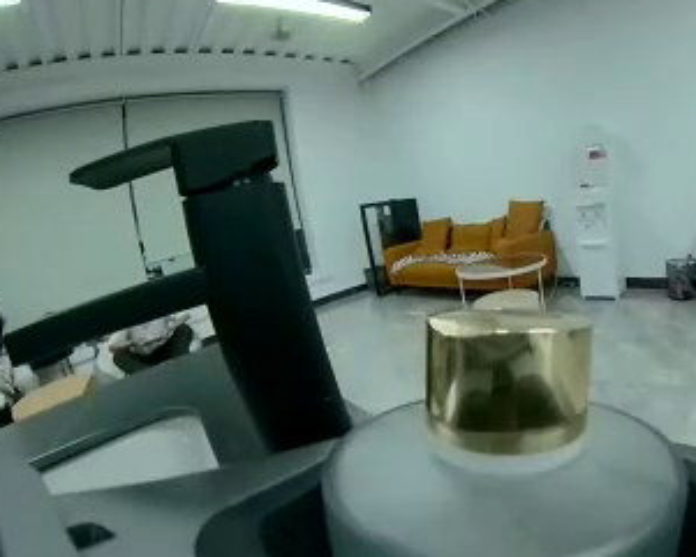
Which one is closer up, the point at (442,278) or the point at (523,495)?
the point at (523,495)

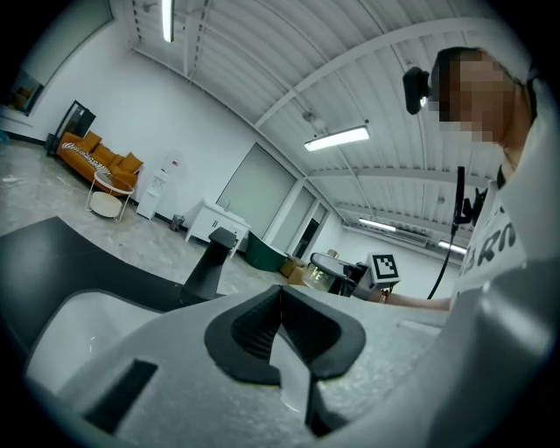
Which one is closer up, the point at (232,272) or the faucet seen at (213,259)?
the faucet seen at (213,259)

